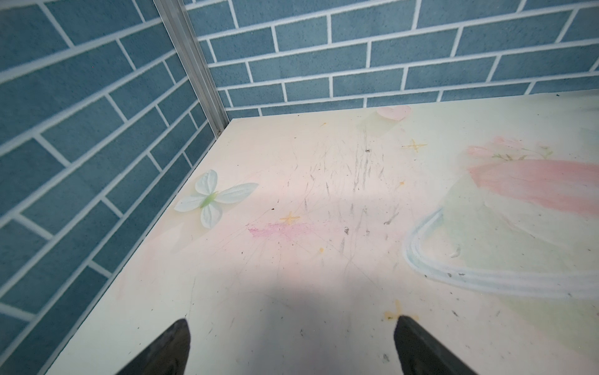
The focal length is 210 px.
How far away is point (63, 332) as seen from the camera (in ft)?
0.82

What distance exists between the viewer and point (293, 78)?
39.6 cm

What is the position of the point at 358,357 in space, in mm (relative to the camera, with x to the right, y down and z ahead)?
(47, 100, 148)

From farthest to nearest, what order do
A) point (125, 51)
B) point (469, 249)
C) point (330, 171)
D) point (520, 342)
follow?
point (125, 51) > point (330, 171) > point (469, 249) > point (520, 342)

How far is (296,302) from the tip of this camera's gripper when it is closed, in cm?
8.9

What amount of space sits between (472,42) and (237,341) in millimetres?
471

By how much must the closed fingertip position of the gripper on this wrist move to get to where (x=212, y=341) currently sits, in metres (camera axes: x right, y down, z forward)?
(-0.064, 0.053, 0.078)

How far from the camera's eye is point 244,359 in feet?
0.52

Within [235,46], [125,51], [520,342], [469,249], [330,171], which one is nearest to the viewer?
[520,342]

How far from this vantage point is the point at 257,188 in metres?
0.29

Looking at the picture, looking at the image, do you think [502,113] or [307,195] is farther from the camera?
[502,113]

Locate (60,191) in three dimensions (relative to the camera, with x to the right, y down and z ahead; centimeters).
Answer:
(-27.4, -1.6, 24.8)

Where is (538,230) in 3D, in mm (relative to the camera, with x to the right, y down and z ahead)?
(216, 20, 183)

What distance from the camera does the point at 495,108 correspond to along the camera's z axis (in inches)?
12.11

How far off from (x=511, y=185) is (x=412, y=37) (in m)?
0.24

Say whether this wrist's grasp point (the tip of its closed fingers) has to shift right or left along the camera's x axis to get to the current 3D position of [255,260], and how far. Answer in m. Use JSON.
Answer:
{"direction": "left", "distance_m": 0.035}

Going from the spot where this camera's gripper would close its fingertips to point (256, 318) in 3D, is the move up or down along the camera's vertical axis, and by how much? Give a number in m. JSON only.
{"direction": "down", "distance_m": 0.038}

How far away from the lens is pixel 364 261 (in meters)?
0.19

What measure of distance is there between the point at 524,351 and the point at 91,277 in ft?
1.46

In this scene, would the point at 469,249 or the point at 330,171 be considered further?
the point at 330,171

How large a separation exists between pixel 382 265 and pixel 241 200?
181 millimetres

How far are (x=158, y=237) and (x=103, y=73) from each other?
0.23 metres

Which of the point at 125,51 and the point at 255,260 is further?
the point at 125,51

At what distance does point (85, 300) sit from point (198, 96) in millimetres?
376

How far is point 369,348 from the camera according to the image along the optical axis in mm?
150

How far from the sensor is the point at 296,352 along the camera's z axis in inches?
6.15

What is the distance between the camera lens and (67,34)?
0.25 meters
